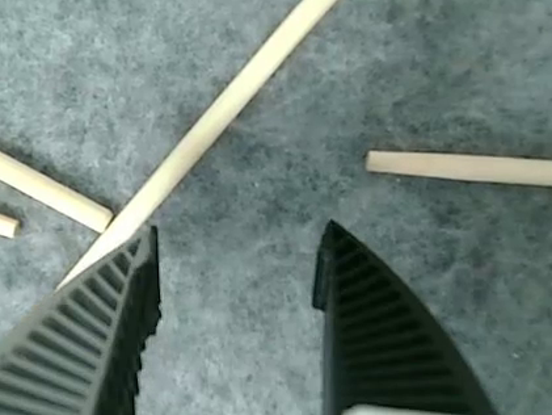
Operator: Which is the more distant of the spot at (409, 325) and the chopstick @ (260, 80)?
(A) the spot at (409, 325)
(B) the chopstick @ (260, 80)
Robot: (B) the chopstick @ (260, 80)
